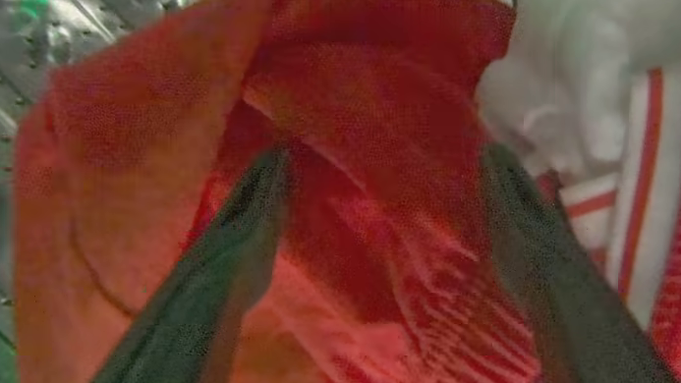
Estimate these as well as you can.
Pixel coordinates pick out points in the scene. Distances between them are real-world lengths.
So how far is pixel (595, 129) from pixel (611, 184)?
1.5 cm
What's the depth of pixel (601, 52) in this frame?
12.0 cm
Looking at this photo, what's the depth of pixel (577, 99)?
12.0 cm
Depth reading at pixel (595, 129)?
12.2 cm
In this image, is pixel (601, 229) over 30 cm away from the camera?
no
What's the distance between pixel (577, 99) and pixel (658, 226)?
3.7 cm
Need depth of pixel (611, 184) from the camera.
12.0 cm
